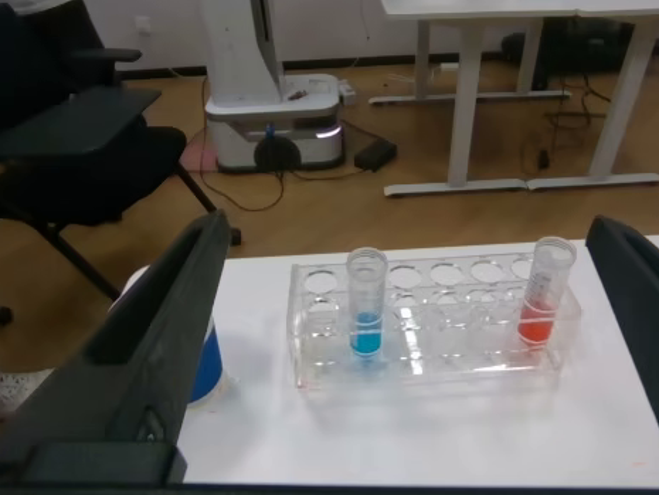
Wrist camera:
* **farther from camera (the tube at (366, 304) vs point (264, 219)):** point (264, 219)
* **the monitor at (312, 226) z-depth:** no monitor in view
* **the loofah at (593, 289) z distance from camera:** not visible
